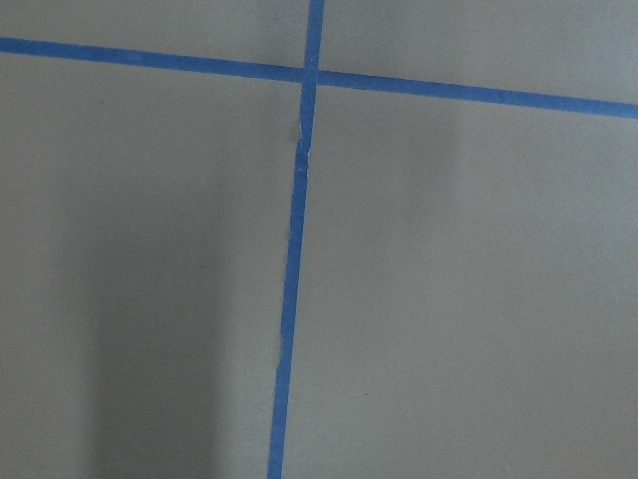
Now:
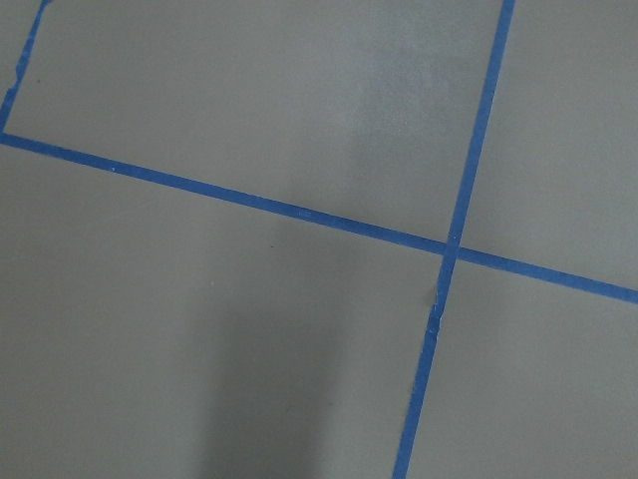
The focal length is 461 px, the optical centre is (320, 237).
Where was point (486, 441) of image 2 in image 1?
[373, 273]
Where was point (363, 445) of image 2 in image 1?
[245, 302]
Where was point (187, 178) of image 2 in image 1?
out of view
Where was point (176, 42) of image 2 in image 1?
out of view
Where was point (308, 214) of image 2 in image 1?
[137, 56]
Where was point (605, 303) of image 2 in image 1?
[479, 109]
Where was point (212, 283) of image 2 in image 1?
[38, 157]
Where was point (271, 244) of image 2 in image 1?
[100, 100]
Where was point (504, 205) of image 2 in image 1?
[362, 14]
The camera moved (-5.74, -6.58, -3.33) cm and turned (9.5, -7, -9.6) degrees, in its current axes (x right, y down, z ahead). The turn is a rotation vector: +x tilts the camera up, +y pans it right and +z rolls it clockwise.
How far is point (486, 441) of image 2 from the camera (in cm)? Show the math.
Same point in image 1: (373, 273)
Lens distortion: small
Without the rotation = (373, 273) rotated by (-9.5, 7, 9.6) degrees = (420, 367)
Disparity in y = 367 − 441 = -74 px
Pixels from centre = 367 − 237 = 130 px
Depth = (focal length × move down − pixels from centre × move ahead) / disparity = (461 × (-6.58) − 130 × (-3.33)) / (-74) = (-3033.38 − (-432.9)) / (-74) = -2600.48 / (-74) = 35.1 cm
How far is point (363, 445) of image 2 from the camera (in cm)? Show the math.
Same point in image 1: (245, 302)
Lens distortion: small
Without the rotation = (245, 302) rotated by (-9.5, 7, 9.6) degrees = (284, 372)
Disparity in x = 284 − 363 = -79 px
Pixels from centre = 284 − 320 = -36 px
Depth = (focal length × move right − pixels from centre × move ahead) / disparity = (461 × (-5.74) − (-36) × (-3.33)) / (-79) = (-2646.14 − 119.88) / (-79) = -2766.02 / (-79) = 35.0 cm
